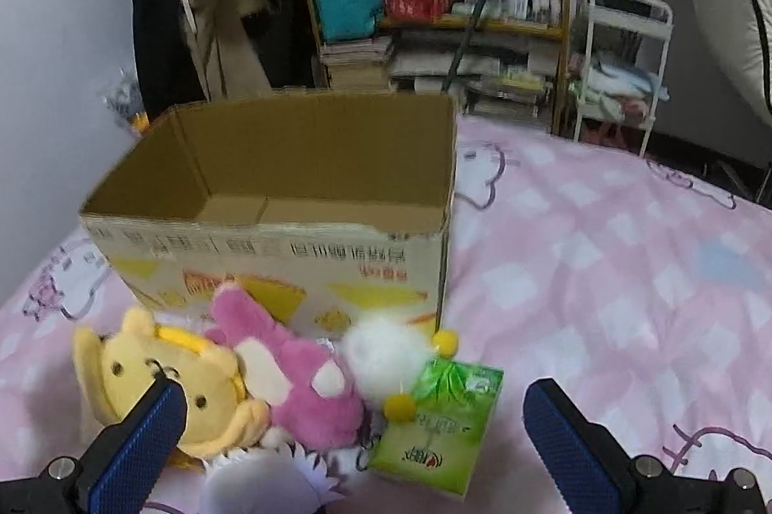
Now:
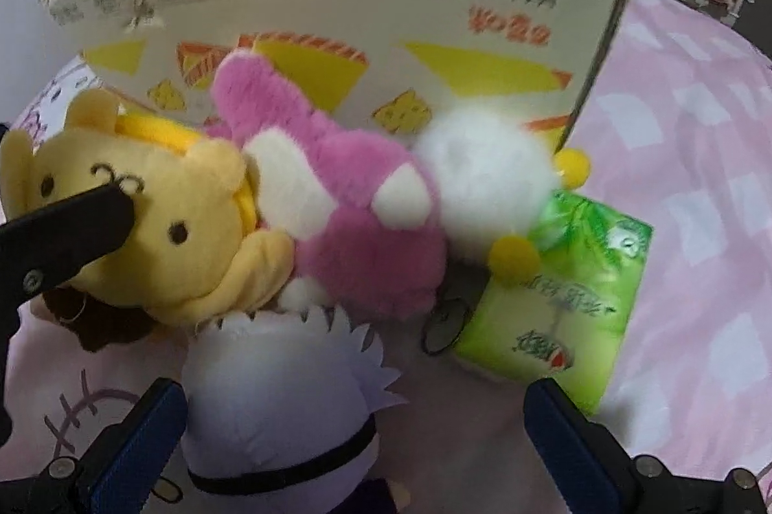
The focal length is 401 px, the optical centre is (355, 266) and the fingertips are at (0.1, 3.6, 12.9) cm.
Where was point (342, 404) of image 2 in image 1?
[303, 496]
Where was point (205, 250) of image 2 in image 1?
[216, 412]
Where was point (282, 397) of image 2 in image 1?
[268, 491]
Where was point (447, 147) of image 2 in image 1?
[356, 345]
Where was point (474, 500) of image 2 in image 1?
out of view
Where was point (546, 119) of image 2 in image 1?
[420, 317]
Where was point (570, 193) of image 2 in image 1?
[443, 359]
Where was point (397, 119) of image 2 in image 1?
[330, 321]
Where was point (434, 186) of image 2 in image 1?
[348, 370]
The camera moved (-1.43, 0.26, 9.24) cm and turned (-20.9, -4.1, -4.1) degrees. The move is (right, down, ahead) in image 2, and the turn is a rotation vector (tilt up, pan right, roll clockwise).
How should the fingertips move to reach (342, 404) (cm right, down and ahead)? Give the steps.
Same point in image 1: (303, 496)
Lens distortion: too large to triangulate
Depth ≈ 11.1 cm
Right of the camera ≈ -0.4 cm
Down from the camera ≈ 4.0 cm
From the fingertips = (right, down, depth) - fingertips = (-0.4, 4.0, 11.1) - (0.1, 3.6, 12.9) = (-0.5, 0.4, -1.8) cm
Between the fingers? yes
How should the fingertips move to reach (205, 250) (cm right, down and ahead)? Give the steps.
Same point in image 1: (216, 412)
Lens distortion: too large to triangulate
Depth ≈ 11.6 cm
Right of the camera ≈ -4.6 cm
Down from the camera ≈ -0.5 cm
From the fingertips = (right, down, depth) - fingertips = (-4.6, -0.5, 11.6) - (0.1, 3.6, 12.9) = (-4.7, -4.1, -1.3) cm
Between the fingers? no
